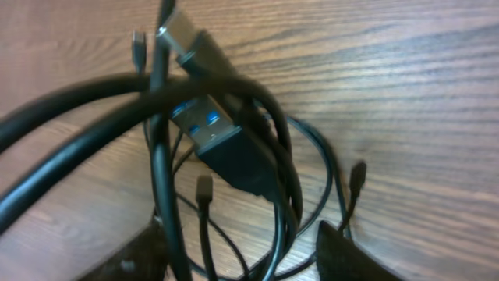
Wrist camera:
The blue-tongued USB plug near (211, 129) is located 42 millimetres from the end effector's fingertips.
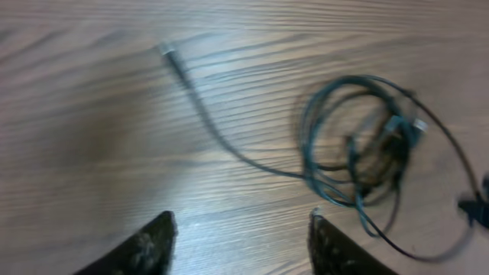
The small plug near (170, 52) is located 196 millimetres from the end effector's fingertips.
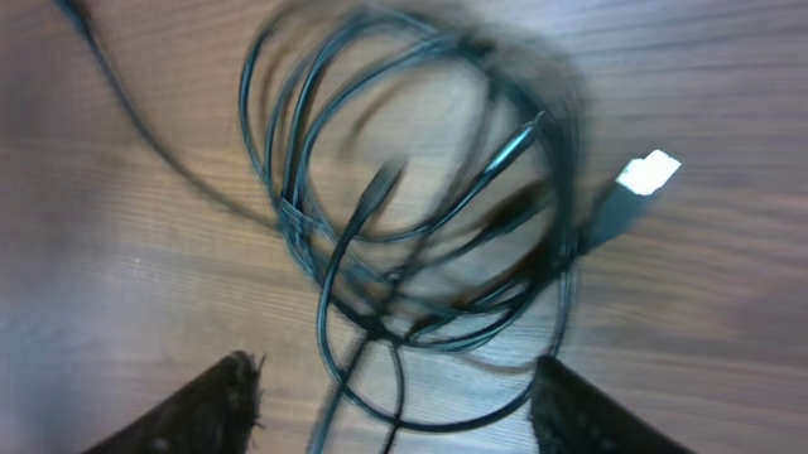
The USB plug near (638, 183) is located 140 millimetres from the end effector's fingertips.
